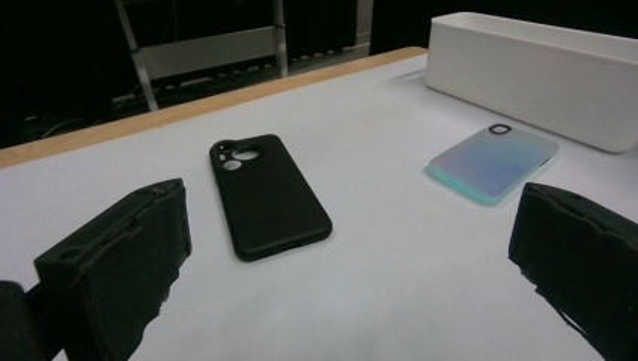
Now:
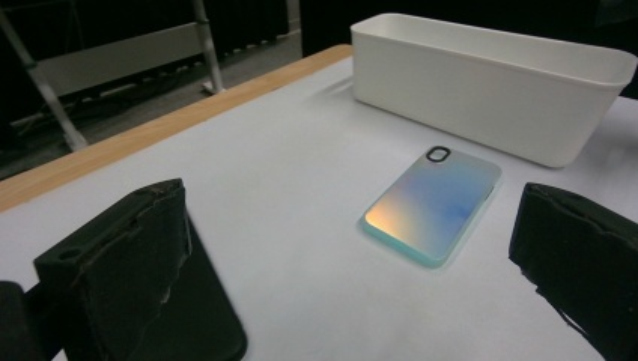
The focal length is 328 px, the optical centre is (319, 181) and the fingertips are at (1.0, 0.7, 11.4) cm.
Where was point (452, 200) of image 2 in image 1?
[509, 161]
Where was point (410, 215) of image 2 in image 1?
[469, 166]
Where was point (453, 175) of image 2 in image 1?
[513, 144]
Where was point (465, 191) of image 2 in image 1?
[523, 156]
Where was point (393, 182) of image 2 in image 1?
[457, 143]
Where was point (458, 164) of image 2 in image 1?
[518, 138]
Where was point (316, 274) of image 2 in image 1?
[386, 196]
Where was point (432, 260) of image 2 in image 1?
[487, 199]
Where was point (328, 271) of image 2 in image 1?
[396, 195]
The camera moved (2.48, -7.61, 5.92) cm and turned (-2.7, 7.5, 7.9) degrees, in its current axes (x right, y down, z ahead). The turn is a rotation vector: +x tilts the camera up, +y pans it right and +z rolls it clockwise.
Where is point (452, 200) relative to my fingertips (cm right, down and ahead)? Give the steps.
Same point in image 1: (509, 161)
Lens distortion: small
With the camera's turn undone = (509, 161) rotated by (2.7, -7.5, -7.9) degrees = (451, 126)
Parallax in y = 126 - 200 = -74 px
Pixels from centre = 126 - 181 = -55 px
Depth = (focal length × move down - pixels from centre × move ahead) / parallax = (328 × (-7.61) - (-55) × 5.92) / (-74) = (-2496.08 - (-325.6)) / (-74) = -2170.48 / (-74) = 29.3 cm
Right of the camera = (x - centre x) × depth / focal length = (452 - 319) × 29.3 / 328 = 11.9 cm
Down from the camera = (y - centre y) × depth / focal length = (200 - 181) × 29.3 / 328 = 1.7 cm
From the fingertips = (right, down, depth) - fingertips = (11.9, 1.7, 29.3) - (1.0, 0.7, 11.4) = (10.9, 1.0, 17.9) cm
Would closing now pinch that exact spot? no
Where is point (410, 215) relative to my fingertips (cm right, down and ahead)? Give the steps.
Same point in image 1: (469, 166)
Lens distortion: small
With the camera's turn undone = (469, 166) rotated by (2.7, -7.5, -7.9) degrees = (416, 135)
Parallax in y = 135 - 215 = -80 px
Pixels from centre = 135 - 181 = -46 px
Depth = (focal length × move down - pixels from centre × move ahead) / parallax = (328 × (-7.61) - (-46) × 5.92) / (-80) = (-2496.08 - (-272.32)) / (-80) = -2223.76 / (-80) = 27.8 cm
Right of the camera = (x - centre x) × depth / focal length = (410 - 319) × 27.8 / 328 = 7.7 cm
Down from the camera = (y - centre y) × depth / focal length = (215 - 181) × 27.8 / 328 = 2.9 cm
From the fingertips = (right, down, depth) - fingertips = (7.7, 2.9, 27.8) - (1.0, 0.7, 11.4) = (6.7, 2.2, 16.4) cm
Would closing now pinch that exact spot? no
